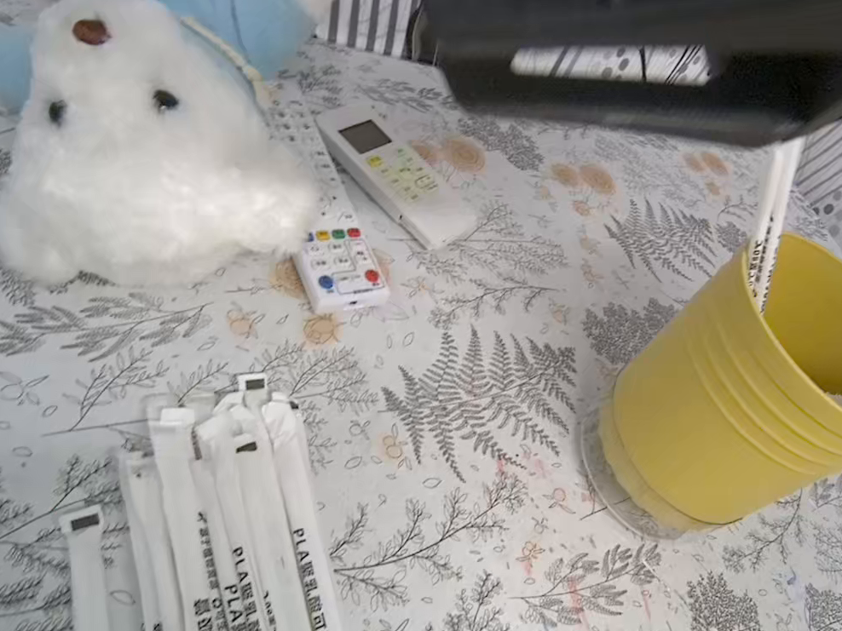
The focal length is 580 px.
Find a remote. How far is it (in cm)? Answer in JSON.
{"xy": [383, 163], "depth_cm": 41.8}
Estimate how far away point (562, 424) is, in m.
0.38
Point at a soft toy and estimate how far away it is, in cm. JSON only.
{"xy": [155, 185], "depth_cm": 25.7}
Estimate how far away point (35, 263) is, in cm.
27.3
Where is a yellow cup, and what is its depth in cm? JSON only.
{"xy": [723, 426], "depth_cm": 27.9}
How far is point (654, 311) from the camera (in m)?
0.49
